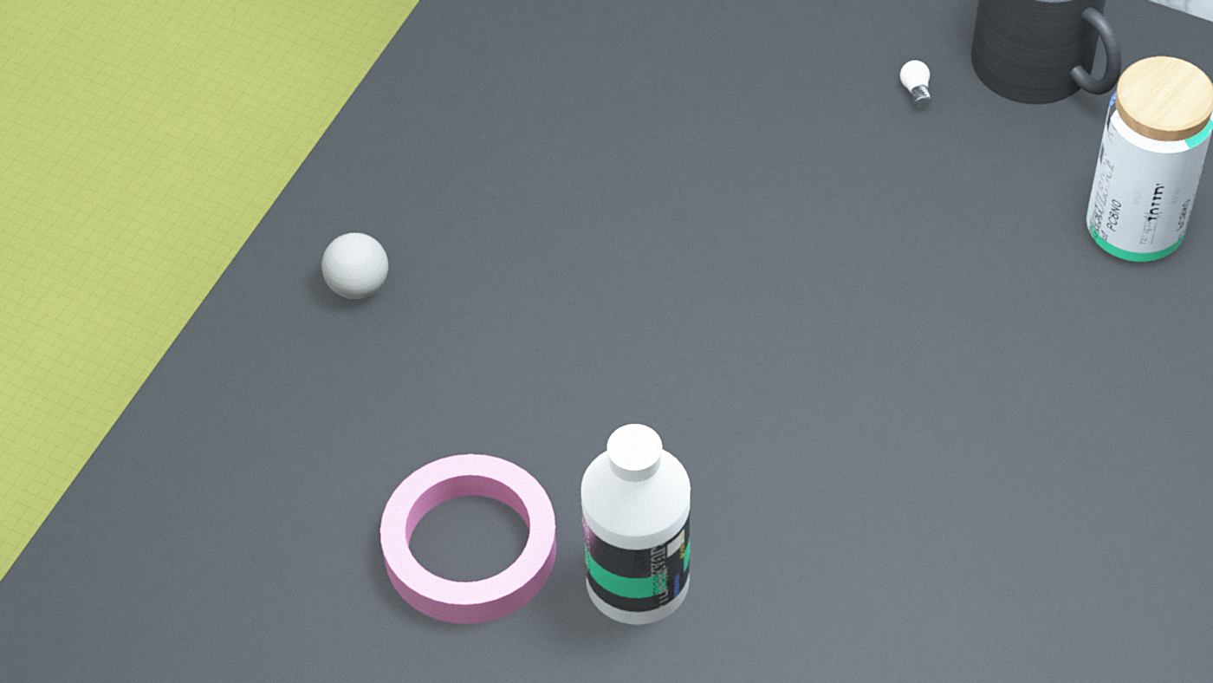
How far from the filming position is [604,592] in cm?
155.0

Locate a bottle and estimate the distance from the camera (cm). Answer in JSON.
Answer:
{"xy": [636, 528], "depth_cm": 148.3}

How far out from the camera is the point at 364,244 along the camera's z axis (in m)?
1.685

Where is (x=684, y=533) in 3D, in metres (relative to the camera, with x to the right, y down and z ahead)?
(0.045, 0.111, 1.516)

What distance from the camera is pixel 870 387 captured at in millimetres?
1663

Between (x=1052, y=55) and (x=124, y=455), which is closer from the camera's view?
(x=124, y=455)

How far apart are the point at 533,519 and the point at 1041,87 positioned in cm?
48.1

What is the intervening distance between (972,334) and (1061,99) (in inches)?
8.27

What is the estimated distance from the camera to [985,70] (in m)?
1.795

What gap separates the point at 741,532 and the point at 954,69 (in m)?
0.403

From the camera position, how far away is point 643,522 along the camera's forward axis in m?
1.481

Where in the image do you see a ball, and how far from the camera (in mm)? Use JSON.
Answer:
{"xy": [354, 265], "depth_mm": 1679}

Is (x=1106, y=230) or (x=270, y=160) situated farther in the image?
(x=270, y=160)

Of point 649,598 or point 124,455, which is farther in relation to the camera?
point 124,455

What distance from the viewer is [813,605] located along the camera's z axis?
157.3cm

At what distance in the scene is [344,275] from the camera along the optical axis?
1680mm

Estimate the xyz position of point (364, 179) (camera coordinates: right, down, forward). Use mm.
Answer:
(-163, -109, 1769)

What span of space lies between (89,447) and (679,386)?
38.02 inches

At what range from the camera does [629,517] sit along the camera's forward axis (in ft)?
4.857
